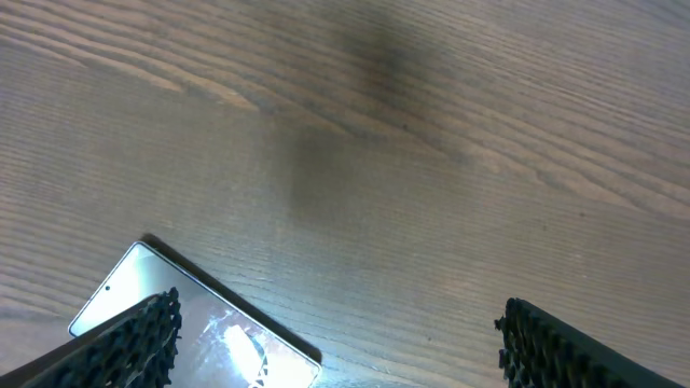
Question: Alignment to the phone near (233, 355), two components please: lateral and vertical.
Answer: Left 8.1 cm, down 13.9 cm

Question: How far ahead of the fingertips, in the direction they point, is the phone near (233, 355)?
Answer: 10.1 cm

